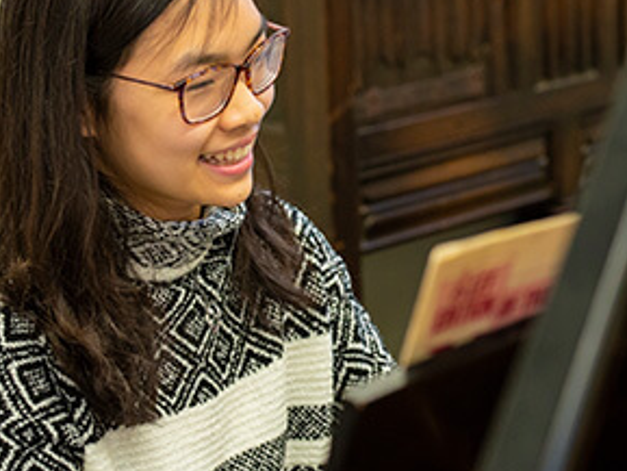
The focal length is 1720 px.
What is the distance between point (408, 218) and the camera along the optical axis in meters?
3.45

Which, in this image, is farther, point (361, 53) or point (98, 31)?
point (361, 53)

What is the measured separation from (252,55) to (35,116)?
0.22 m

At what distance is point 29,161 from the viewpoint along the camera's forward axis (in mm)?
1646

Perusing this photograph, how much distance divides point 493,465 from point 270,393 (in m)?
1.12

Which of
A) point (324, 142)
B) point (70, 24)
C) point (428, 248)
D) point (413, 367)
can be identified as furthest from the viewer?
point (428, 248)

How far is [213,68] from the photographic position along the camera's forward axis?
1.66 m

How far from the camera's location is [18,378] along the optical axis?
1.59m

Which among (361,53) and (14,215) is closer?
(14,215)

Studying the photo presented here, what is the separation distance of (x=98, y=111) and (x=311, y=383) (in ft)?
1.22

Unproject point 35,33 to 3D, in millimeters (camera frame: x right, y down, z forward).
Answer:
(-262, -191, 1637)

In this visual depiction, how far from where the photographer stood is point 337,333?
1.84 m

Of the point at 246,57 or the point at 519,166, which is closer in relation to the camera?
the point at 246,57

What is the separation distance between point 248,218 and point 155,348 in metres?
0.20

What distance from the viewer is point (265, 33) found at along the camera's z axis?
1708mm

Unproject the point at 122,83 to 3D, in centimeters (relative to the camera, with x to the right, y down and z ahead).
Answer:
(-18, -14, 165)

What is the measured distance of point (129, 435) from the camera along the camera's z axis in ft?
5.46

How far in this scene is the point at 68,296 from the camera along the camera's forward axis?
1.64 meters

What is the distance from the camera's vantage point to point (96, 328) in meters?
1.62

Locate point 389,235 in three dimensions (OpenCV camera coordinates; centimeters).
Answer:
(15, 0, 343)

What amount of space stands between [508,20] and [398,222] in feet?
1.62

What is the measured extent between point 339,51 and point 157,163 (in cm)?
161

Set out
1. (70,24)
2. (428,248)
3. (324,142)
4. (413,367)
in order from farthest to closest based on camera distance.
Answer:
(428,248)
(324,142)
(70,24)
(413,367)
